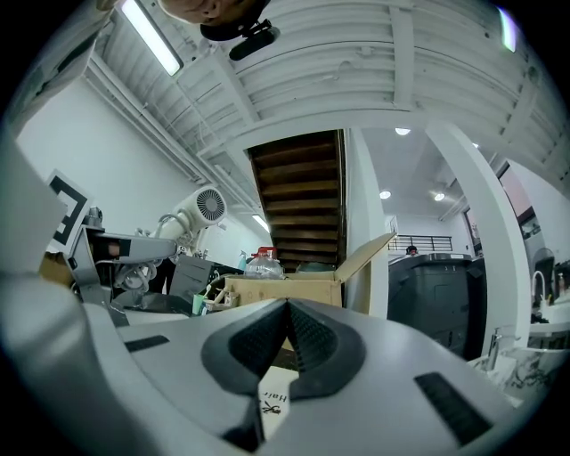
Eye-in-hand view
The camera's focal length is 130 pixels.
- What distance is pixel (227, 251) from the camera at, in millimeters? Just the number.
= 3060
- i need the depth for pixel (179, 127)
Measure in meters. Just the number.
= 1.449
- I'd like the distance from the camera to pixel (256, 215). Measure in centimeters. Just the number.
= 316.9
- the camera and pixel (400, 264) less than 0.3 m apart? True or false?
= false
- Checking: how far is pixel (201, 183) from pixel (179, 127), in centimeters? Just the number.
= 104.6
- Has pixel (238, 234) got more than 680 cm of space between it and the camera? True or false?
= false
